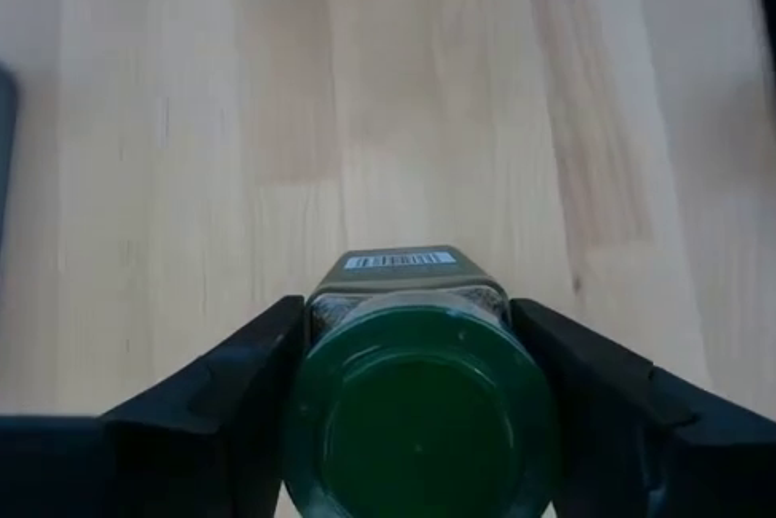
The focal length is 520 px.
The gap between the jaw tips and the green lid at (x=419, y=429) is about 36 millimetres.
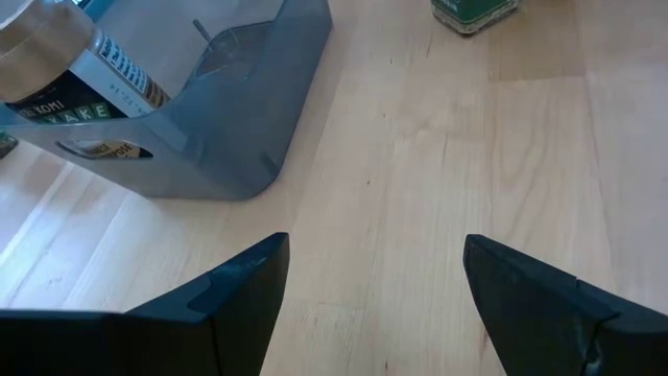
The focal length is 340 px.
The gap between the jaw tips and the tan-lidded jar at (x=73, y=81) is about 156 millimetres.
